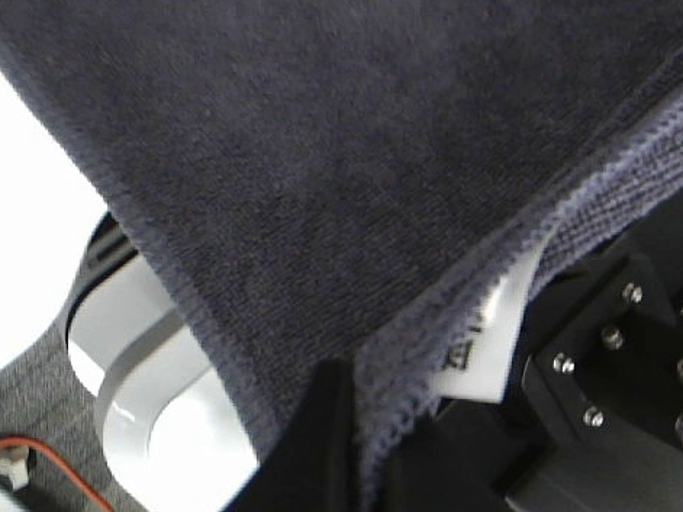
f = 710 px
Can you tell how far pixel (47,416) is from the camera?
Answer: about 1.119 meters
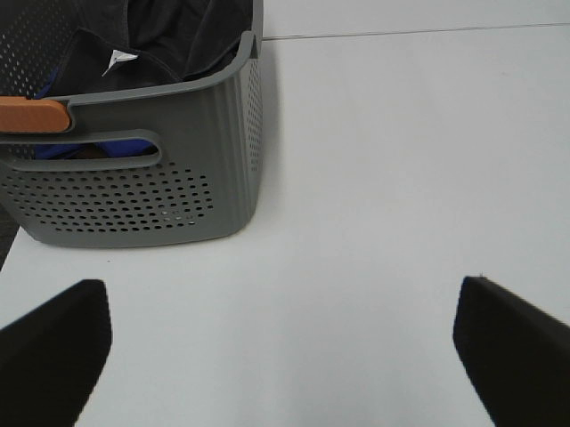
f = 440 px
Can you tell how far pixel (182,177) is from the camera?
Answer: about 0.363 meters
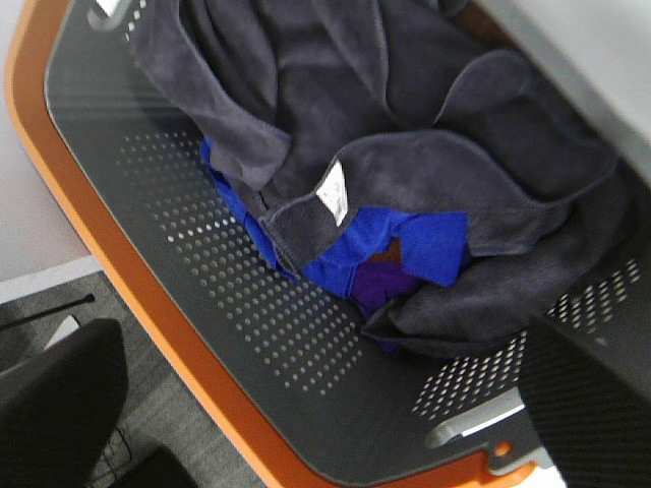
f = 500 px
Can you tell how far pixel (394,108) is from the camera?
Answer: about 0.335 meters
